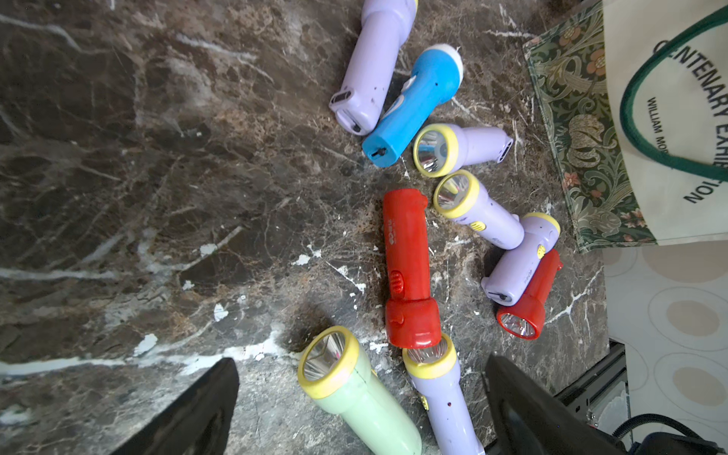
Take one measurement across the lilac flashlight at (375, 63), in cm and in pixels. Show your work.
Real size ≈ 3.5 cm
Edge pixels: (352, 55), (393, 69)
Apparent size = √((393 − 352)² + (69 − 55)²) = 43 px
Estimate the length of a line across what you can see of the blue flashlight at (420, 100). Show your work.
Real size ≈ 11.9 cm
Edge pixels: (378, 166), (454, 48)
Apparent size = √((454 − 378)² + (166 − 48)²) = 140 px
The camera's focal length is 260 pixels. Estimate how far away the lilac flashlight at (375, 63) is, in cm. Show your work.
Depth = focal length × real size ÷ apparent size = 260 × 3.5 ÷ 43 = 21.2 cm
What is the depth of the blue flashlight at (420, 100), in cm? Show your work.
Depth = focal length × real size ÷ apparent size = 260 × 11.9 ÷ 140 = 22.1 cm
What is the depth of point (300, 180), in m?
0.198
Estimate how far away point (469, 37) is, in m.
0.320
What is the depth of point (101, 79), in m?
0.143
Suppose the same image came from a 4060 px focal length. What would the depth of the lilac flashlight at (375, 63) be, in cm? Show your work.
Depth = focal length × real size ÷ apparent size = 4060 × 3.5 ÷ 43 = 330.5 cm
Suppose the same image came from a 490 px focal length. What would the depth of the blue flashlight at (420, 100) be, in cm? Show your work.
Depth = focal length × real size ÷ apparent size = 490 × 11.9 ÷ 140 = 41.6 cm
